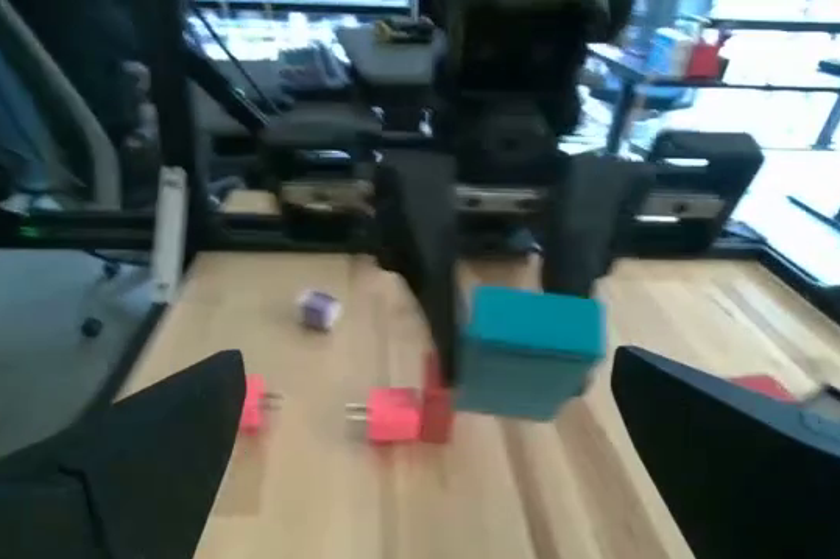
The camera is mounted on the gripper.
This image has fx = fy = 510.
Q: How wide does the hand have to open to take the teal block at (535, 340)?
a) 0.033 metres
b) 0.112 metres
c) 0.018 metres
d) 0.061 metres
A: a
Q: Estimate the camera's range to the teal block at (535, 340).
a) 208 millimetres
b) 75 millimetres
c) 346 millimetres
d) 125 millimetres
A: d
